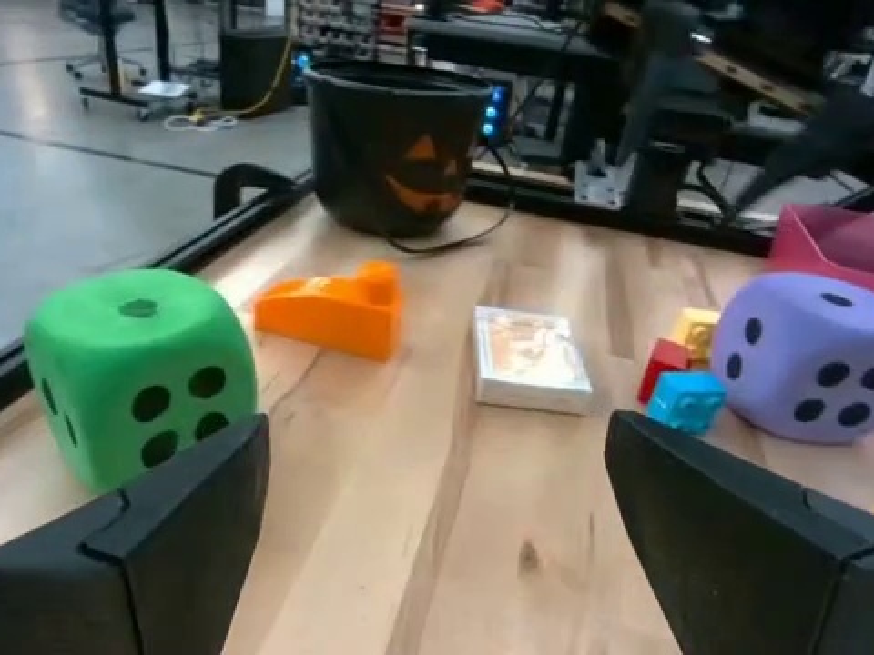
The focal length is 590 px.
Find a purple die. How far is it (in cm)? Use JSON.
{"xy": [820, 348], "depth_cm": 31.9}
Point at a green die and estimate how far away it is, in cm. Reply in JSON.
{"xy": [137, 344], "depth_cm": 23.3}
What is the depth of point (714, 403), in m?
0.33
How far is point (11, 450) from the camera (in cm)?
28.1
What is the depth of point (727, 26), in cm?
29.2
